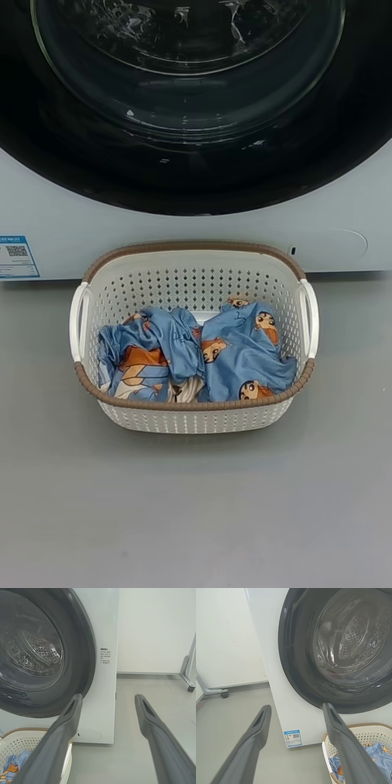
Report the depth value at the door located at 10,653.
18.0 inches

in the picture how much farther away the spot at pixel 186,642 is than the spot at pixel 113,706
18.7 inches

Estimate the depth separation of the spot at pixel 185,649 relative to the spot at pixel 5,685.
20.4 inches

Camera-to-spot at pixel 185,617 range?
34.0 inches

